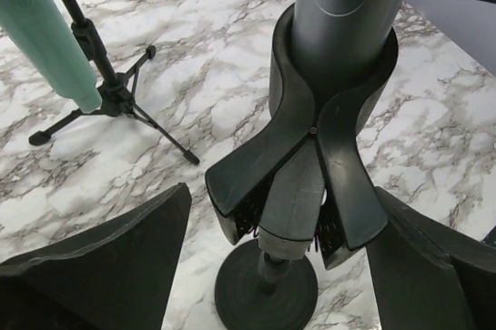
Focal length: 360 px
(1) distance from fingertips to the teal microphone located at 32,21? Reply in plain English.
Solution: The teal microphone located at 32,21 is 0.183 meters away.
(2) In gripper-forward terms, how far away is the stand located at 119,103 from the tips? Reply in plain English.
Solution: 0.221 meters.
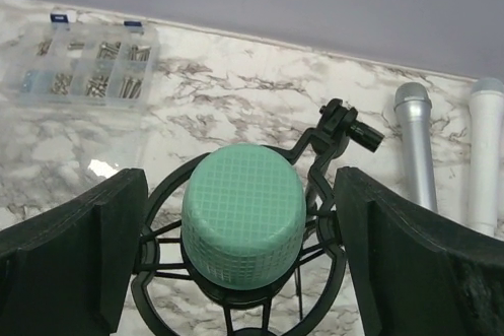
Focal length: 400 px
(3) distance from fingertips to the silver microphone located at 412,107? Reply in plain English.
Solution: The silver microphone located at 412,107 is 0.440 meters away.
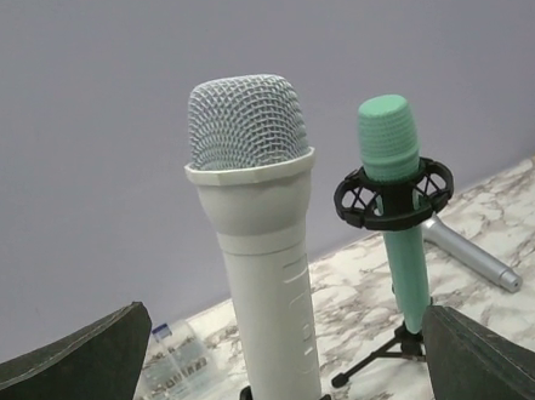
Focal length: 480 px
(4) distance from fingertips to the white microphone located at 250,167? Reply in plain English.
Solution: The white microphone located at 250,167 is 0.055 meters away.
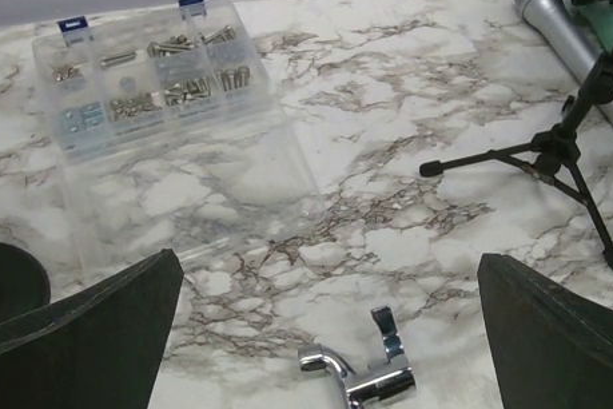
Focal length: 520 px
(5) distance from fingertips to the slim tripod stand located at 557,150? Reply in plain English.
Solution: The slim tripod stand is 0.358 meters away.
